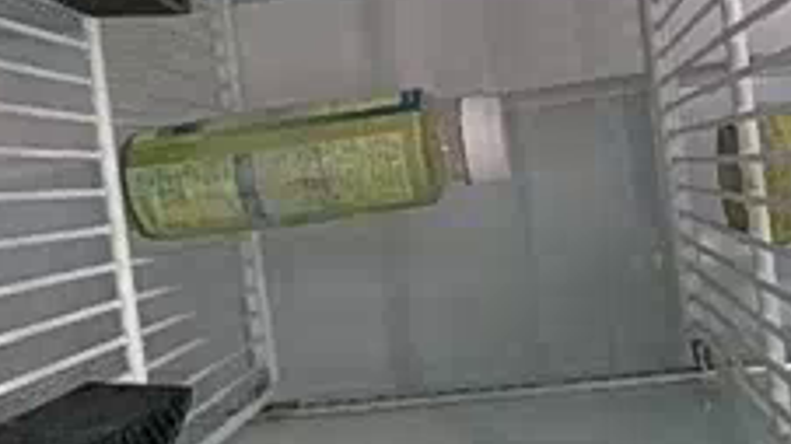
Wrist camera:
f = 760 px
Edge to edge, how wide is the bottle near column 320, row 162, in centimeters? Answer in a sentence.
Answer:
A gripper closing on the bottle near column 320, row 162 needs an opening of about 5.3 centimeters.
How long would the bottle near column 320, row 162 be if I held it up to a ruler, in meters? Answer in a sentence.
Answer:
In the real world, the longest dimension of the bottle near column 320, row 162 is about 0.177 meters.
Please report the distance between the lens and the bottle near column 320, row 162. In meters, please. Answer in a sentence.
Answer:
From the lens, the bottle near column 320, row 162 is about 0.338 meters away.
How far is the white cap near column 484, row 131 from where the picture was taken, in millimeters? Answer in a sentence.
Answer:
The white cap near column 484, row 131 lies at roughly 339 millimeters from the camera.
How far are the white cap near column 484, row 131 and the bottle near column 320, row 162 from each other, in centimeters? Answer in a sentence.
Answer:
The direct distance between the white cap near column 484, row 131 and the bottle near column 320, row 162 works out to 7.4 centimeters.
